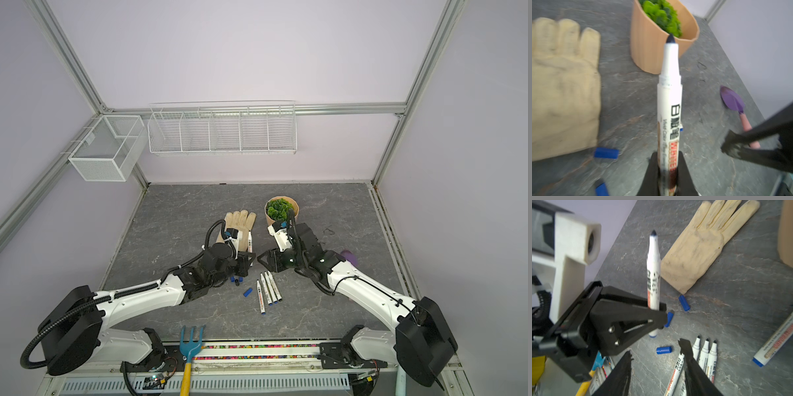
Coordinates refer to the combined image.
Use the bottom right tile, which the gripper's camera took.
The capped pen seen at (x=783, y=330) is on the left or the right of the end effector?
Right

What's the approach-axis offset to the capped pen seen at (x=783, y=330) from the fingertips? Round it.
5 centimetres

